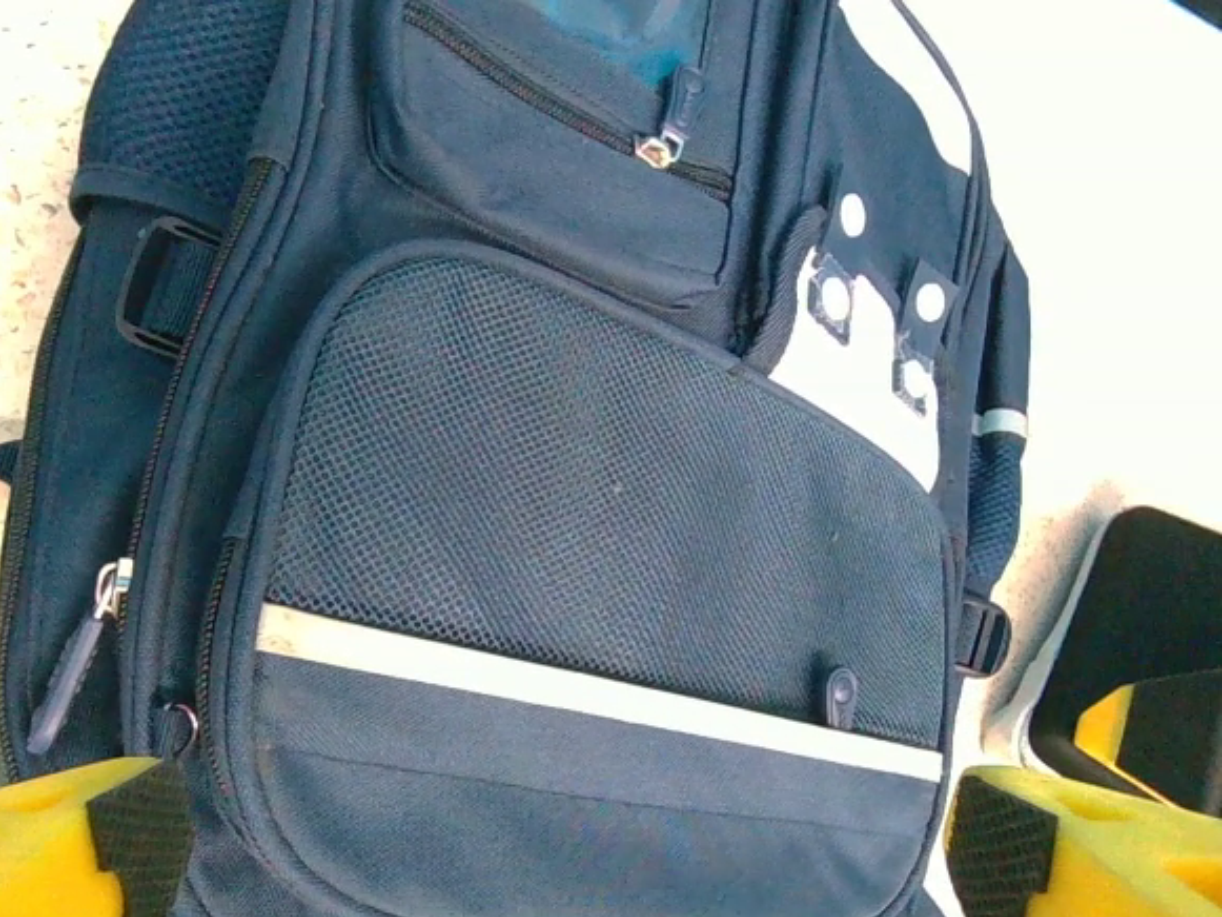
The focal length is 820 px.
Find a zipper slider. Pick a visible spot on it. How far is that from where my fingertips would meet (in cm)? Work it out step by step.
Where the fingertips would meet: pixel (560, 804), depth ≈ 9.3 cm
Zipper slider: pixel (112, 579), depth ≈ 17.3 cm
Ahead = object depth - fingertip depth = 17.3 - 9.3 = 8.0 cm
Right of the fingertips ≈ -9.4 cm
Down from the fingertips ≈ -1.8 cm
Distance = √(ahead² + right² + down²) = √(8.0² + (-9.4)² + (-1.8)²) = 12.5 cm
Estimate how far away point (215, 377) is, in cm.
17.6
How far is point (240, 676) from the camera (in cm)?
15.4
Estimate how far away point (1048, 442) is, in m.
0.452
